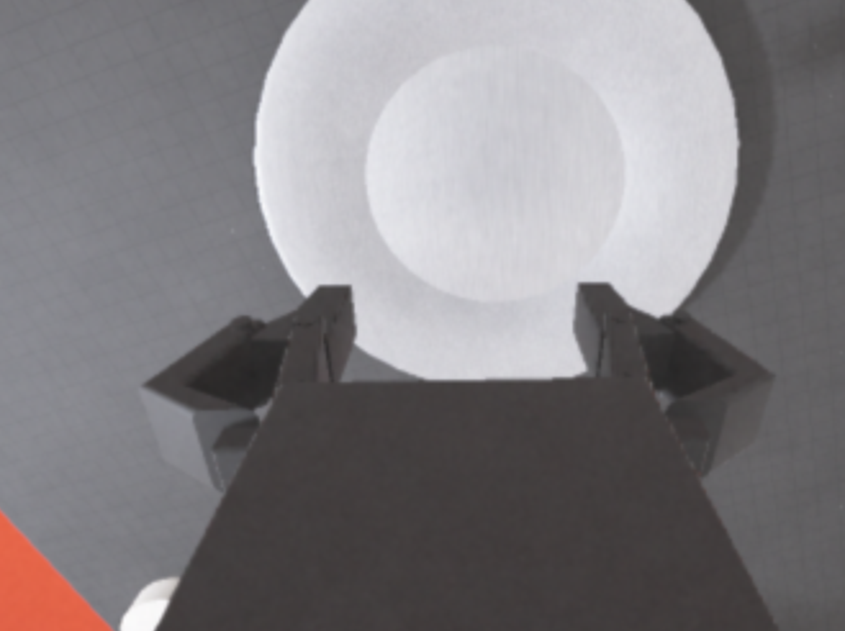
Question: Please estimate how far the plate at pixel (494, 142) lies ahead of the gripper tips along its pointing axis. Tell me briefly.
Answer: Close to 5.1 in.

Question: How far to the side of the end effector does the plate lie? Tell me briefly.
Answer: Roughly 0.6 in to the right.

Question: Left or right of the claw is pixel (106, 229)? Tell me briefly.
Answer: Left, as far as I can tell.

Question: Would a 2.7 in advance of the TCP along its approach vector fall short of pixel (106, 229)? (Y/N)
Answer: Y

